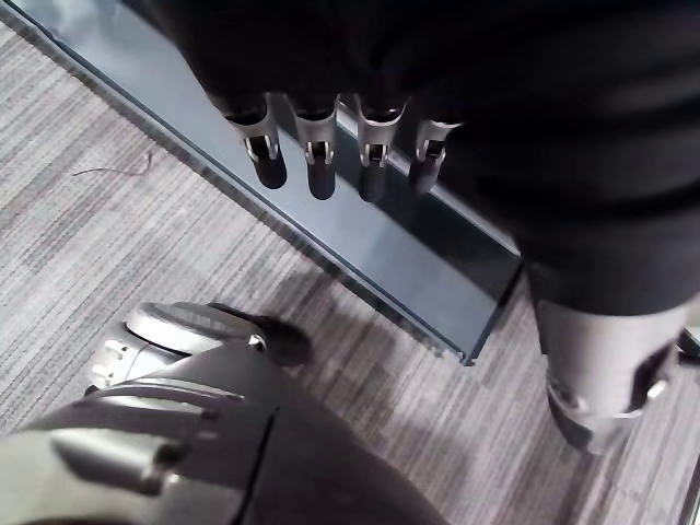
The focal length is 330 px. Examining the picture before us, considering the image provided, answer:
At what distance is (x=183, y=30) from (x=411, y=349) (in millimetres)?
578

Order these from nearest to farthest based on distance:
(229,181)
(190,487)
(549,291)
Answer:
(549,291), (190,487), (229,181)

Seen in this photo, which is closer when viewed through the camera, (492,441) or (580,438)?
(580,438)

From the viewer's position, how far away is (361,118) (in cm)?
13.1

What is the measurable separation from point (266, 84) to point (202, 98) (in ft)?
1.391

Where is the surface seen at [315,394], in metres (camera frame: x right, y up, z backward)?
(-0.075, -0.201, -0.553)

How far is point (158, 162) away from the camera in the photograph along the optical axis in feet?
1.772

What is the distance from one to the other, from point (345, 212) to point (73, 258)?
0.413 metres

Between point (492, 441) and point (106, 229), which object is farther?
point (492, 441)

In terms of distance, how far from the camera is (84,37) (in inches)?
16.27

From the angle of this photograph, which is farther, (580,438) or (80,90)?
(80,90)

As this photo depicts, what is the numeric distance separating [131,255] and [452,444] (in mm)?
620

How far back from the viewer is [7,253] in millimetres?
477

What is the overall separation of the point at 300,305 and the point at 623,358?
0.503 metres

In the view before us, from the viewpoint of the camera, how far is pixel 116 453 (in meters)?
0.123

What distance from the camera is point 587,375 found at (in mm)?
104

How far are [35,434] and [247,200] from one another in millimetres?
480

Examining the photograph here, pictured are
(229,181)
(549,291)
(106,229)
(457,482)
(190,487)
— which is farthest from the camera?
(457,482)

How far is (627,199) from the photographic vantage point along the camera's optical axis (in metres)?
0.063

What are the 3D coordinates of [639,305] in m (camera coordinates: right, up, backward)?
(0.068, -0.008, -0.081)

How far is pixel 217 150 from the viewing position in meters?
0.425

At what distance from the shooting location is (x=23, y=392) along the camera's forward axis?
462mm

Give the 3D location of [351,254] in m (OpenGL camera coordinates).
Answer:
(-0.012, 0.026, -0.453)
